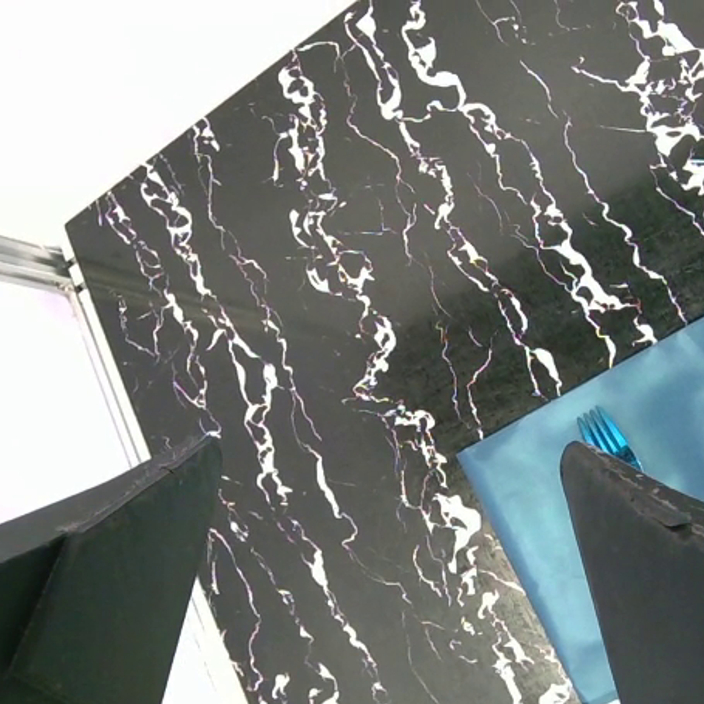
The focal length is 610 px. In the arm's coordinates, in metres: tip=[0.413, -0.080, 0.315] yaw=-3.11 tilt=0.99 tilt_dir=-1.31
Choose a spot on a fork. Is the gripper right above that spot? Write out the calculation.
Fork: pixel (598, 429)
Spot straight below the gripper: (529, 438)
Gap right in the picture: about 0.047 m
Gap up in the picture: about 0.007 m
Picture right, in the arm's axes = (cos(yaw), sin(yaw)) = (cos(-3.11), sin(-3.11)) = (-1.000, -0.032)
Picture up, in the arm's axes = (-sin(yaw), cos(yaw)) = (0.032, -1.000)
Move = gap right * picture right + gap up * picture up = 0.047 * (-1.000, -0.032) + 0.007 * (0.032, -1.000) = (-0.047, -0.009) m
Target = tip + move = (0.413, -0.080) + (-0.047, -0.009) = (0.366, -0.089) m
Length of the move = sqrt((-0.047)^2 + (-0.009)^2) = 0.048 m
Lined up (within 0.02 m)? 0.048 >= 0.02, so no
